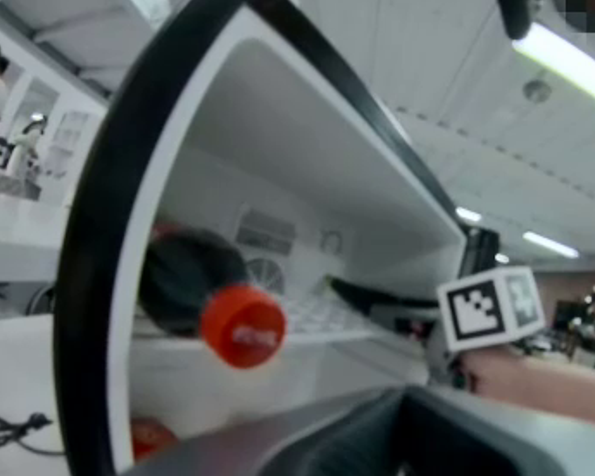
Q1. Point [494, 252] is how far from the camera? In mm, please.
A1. 312mm.

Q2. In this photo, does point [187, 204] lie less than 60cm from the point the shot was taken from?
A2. Yes.

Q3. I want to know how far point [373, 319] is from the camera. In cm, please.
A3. 31.0cm.

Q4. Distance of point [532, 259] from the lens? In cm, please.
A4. 387.5cm.

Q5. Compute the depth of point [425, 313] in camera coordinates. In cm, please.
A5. 25.0cm.

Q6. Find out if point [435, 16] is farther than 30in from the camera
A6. Yes.

